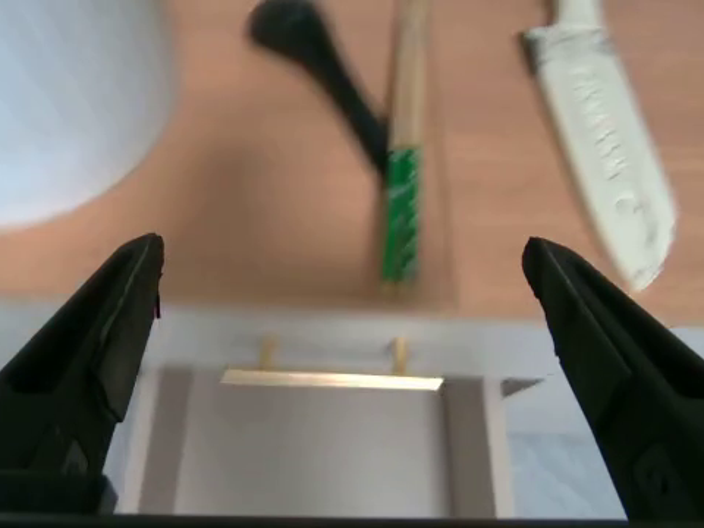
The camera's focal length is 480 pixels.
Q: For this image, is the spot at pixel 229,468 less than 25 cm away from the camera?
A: No.
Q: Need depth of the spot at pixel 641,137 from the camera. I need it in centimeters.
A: 25.4 cm.
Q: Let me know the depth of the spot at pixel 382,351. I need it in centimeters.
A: 33.2 cm.
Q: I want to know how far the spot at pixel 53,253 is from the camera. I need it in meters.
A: 0.223 m.
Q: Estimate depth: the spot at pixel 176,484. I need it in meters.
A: 0.527 m.
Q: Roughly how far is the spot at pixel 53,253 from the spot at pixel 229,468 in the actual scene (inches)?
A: 16.0 in.
